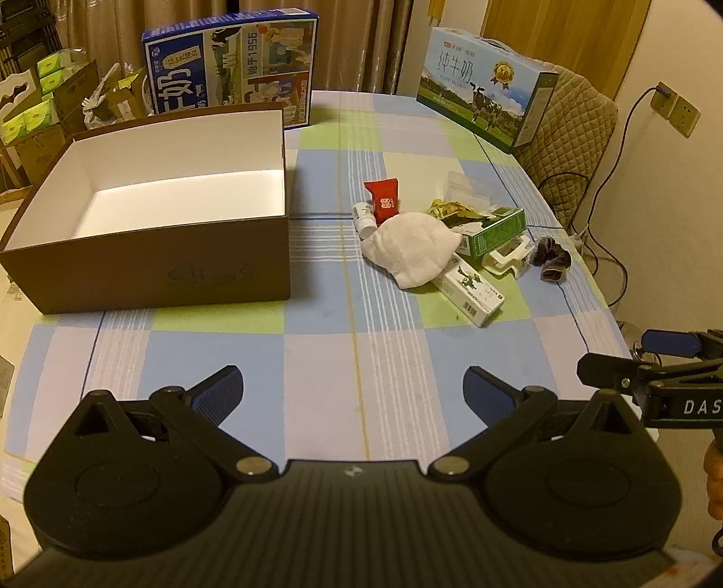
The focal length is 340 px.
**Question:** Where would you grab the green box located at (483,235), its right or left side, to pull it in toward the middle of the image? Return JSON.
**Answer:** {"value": "left"}

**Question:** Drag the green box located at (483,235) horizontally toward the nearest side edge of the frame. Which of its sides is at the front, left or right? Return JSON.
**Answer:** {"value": "right"}

